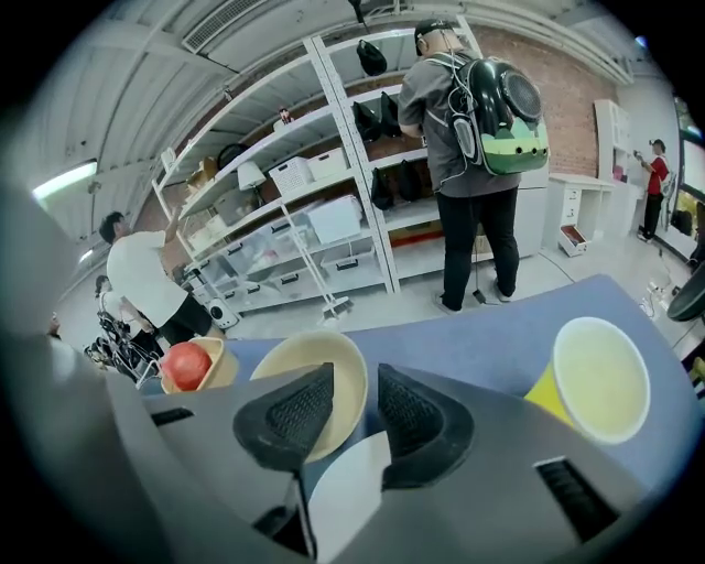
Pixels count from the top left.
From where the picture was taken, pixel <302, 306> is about 1672 millimeters away.
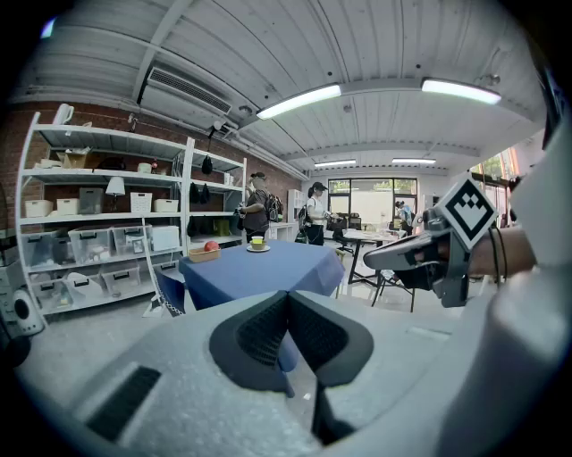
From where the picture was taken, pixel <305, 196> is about 5606 millimeters away.
